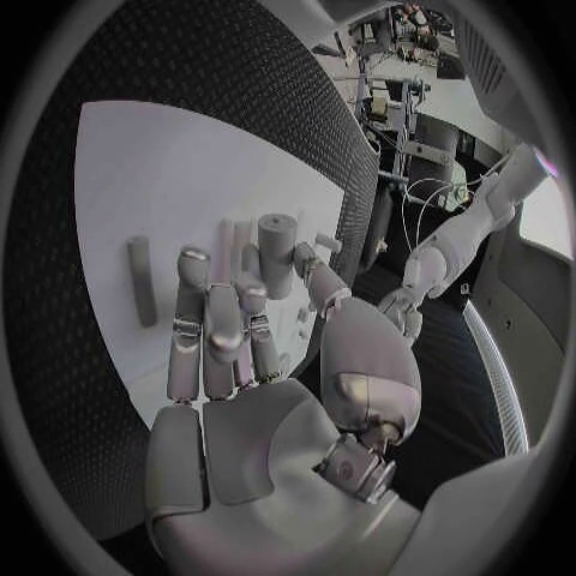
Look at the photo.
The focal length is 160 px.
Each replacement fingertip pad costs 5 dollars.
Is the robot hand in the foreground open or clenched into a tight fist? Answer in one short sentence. The hand is partly open, with its fingers reaching forward.
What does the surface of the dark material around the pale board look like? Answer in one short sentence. It is dark with a regular pattern of small, lighter marks.
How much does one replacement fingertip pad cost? 5 dollars
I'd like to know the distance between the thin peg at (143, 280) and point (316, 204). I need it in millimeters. 236 mm
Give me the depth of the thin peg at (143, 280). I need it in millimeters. 92 mm
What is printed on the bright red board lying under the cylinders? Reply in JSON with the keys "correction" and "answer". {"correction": "The board under the cylinders is white or pale grey, not bright red.", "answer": "No printing can be made out on it."}
